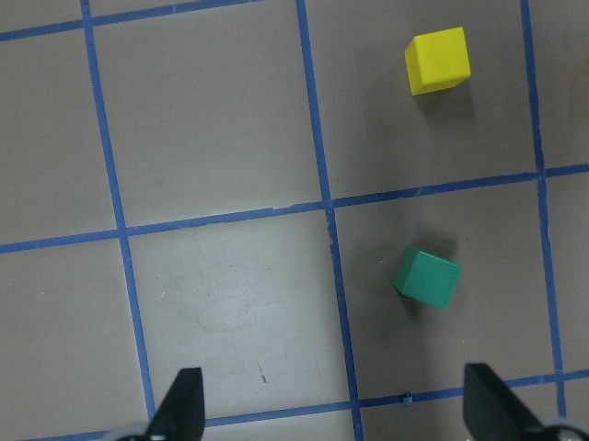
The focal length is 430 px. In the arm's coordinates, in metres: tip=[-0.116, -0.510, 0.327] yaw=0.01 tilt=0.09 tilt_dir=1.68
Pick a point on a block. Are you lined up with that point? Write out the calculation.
Block: at (436, 55)
Spot straight below the gripper: (313, 265)
Gap right in the picture ≈ 0.126 m
Gap up in the picture ≈ 0.216 m
Picture right, in the arm's axes = (cos(yaw), sin(yaw)) = (cos(0.01), sin(0.01)) = (1.000, 0.010)
Picture up, in the arm's axes = (-sin(yaw), cos(yaw)) = (-0.010, 1.000)
Move = gap right × picture right + gap up × picture up = 0.126 × (1.000, 0.010) + 0.216 × (-0.010, 1.000) = (0.124, 0.217) m
Target = tip + move = (-0.116, -0.510) + (0.124, 0.217) = (0.008, -0.293) m
Distance to move = √(0.124² + 0.217²) = 0.250 m
Lined up (within 0.02 m)? 0.250 ≥ 0.02, so no
